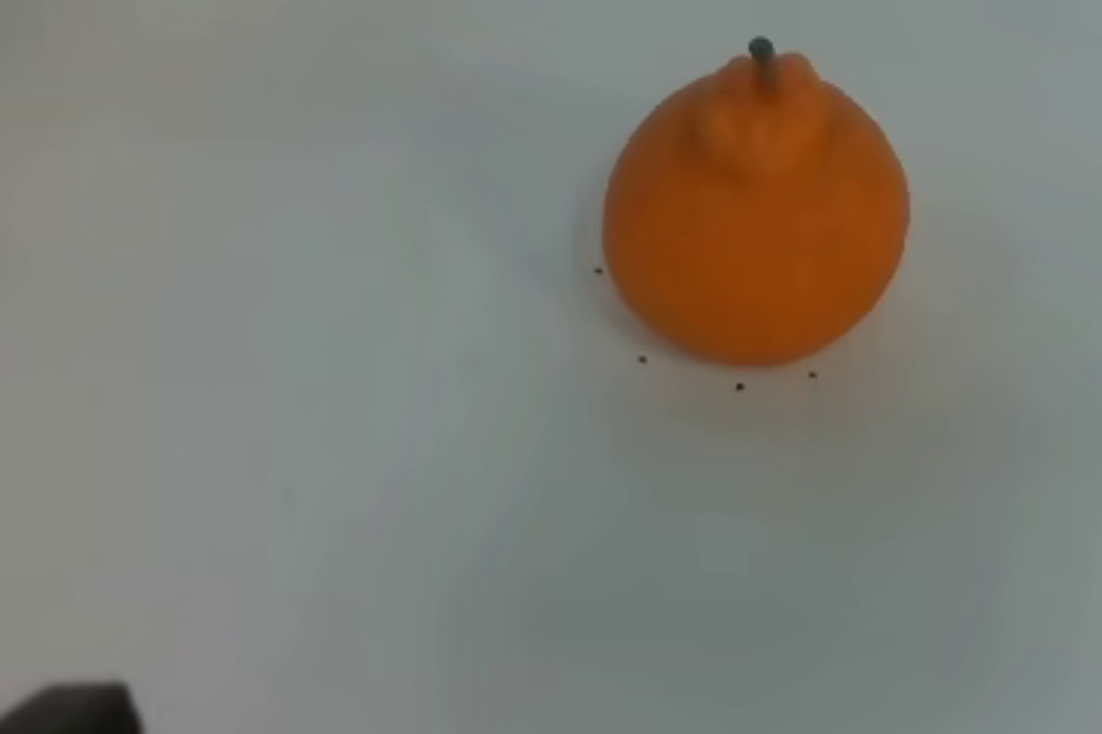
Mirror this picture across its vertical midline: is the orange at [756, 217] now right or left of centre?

left

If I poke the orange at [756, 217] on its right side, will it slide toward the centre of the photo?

yes

